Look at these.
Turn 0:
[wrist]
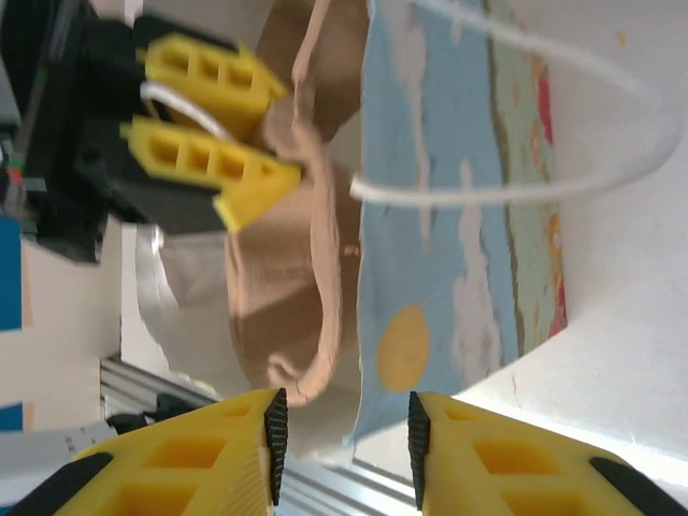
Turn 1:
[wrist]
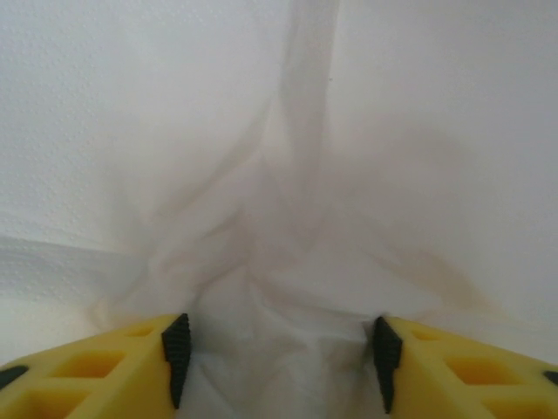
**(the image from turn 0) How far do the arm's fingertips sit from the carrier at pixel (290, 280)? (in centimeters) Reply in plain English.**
The carrier at pixel (290, 280) is located 12.0 centimeters from the end effector's fingertips.

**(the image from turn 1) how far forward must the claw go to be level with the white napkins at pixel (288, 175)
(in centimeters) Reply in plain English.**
Measured along the approach axis, the fingertips are short of the white napkins at pixel (288, 175) by 1.7 centimeters.

